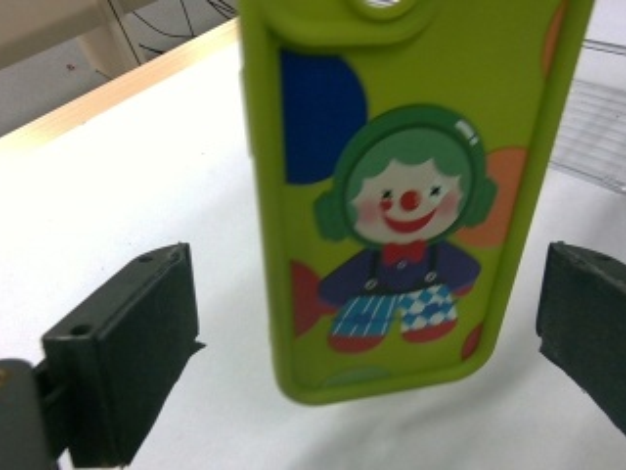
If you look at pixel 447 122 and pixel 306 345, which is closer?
pixel 447 122

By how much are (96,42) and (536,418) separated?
2079 mm

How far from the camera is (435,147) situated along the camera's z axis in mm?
105

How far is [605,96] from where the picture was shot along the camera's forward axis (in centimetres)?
27.4

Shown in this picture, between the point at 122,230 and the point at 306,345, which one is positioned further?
the point at 122,230

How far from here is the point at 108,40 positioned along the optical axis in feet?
5.60

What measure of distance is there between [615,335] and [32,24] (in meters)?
1.74

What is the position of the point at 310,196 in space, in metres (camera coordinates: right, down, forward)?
(-0.001, -0.010, 0.107)

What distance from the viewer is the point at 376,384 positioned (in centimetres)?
14.7

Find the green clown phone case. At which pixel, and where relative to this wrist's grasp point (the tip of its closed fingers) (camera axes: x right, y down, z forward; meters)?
[405, 196], offset (0.009, -0.018, -0.002)

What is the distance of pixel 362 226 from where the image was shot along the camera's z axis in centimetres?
11.4

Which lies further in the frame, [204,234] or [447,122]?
[204,234]

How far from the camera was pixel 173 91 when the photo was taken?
376 millimetres

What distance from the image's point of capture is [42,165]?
0.33m

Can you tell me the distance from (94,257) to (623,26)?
430 millimetres

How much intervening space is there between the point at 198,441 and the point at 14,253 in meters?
0.18

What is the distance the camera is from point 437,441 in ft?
0.53

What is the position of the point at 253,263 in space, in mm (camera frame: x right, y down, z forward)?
(-32, 16, 235)
